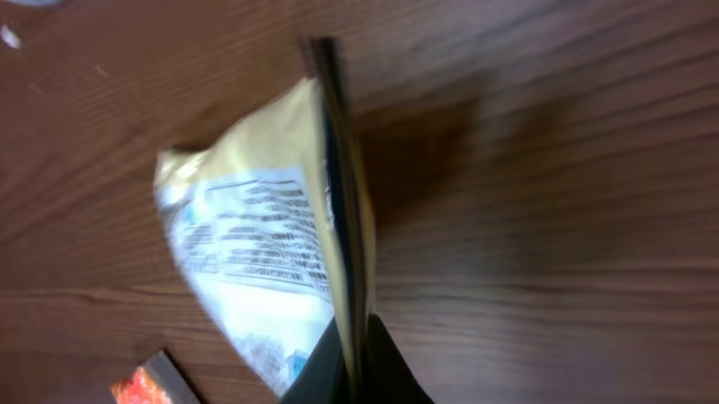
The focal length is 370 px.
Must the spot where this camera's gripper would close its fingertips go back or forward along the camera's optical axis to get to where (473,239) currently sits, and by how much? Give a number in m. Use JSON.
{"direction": "forward", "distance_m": 0.090}

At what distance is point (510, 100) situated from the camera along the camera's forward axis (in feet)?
0.528

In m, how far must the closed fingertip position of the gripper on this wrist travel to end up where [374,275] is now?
0.118

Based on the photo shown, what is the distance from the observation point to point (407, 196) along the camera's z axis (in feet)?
0.627

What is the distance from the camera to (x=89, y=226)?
0.977ft

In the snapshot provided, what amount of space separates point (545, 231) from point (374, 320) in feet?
0.395

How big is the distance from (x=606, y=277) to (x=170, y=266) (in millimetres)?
279

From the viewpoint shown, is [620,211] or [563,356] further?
[563,356]

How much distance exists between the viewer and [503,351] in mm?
196

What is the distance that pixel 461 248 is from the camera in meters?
0.189

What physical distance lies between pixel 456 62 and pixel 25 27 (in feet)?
0.996

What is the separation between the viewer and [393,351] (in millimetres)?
72

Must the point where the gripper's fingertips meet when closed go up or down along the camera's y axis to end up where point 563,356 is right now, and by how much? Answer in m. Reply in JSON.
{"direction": "down", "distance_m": 0.045}

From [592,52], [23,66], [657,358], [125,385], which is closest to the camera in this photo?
[592,52]

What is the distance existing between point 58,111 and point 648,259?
38.2cm

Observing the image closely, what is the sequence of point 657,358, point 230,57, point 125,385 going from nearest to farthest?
point 657,358, point 230,57, point 125,385

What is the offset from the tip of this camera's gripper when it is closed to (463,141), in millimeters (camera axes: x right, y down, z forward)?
(51, -63, 78)

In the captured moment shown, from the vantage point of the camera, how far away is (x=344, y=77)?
0.185m

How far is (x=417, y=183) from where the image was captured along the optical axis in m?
0.187

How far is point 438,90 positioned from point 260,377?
241 mm

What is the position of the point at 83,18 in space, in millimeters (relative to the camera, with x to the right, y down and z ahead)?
(-179, -120, 237)

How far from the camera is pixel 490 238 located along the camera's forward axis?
7.15 inches

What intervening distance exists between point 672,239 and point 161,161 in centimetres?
28.2

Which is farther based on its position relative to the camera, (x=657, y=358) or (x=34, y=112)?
(x=34, y=112)

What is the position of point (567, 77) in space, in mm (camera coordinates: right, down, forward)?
(88, -51, 151)

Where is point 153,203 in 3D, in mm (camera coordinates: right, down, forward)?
(-147, 2, 263)

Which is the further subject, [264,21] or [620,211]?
[264,21]
